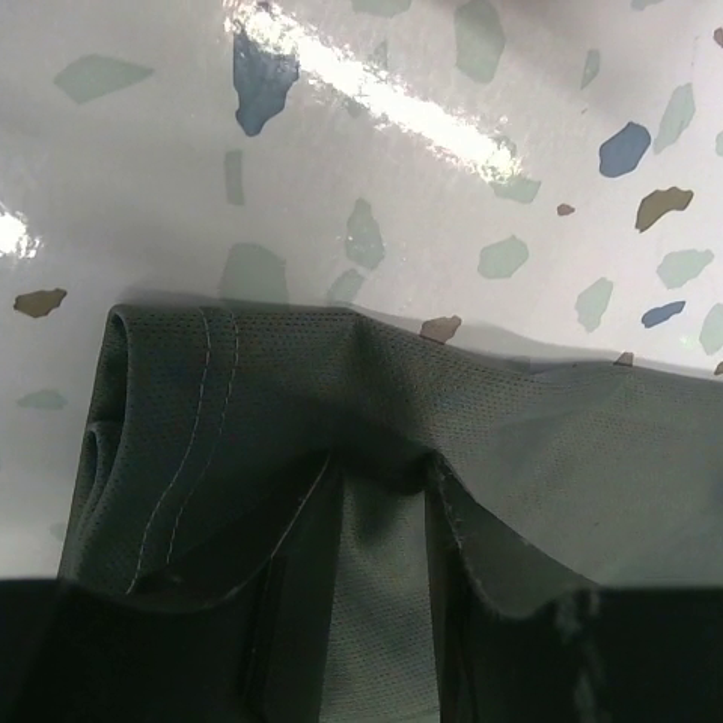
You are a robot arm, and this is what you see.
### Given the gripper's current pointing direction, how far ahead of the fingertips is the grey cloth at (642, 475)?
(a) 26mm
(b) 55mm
a

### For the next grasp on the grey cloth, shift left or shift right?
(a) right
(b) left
a

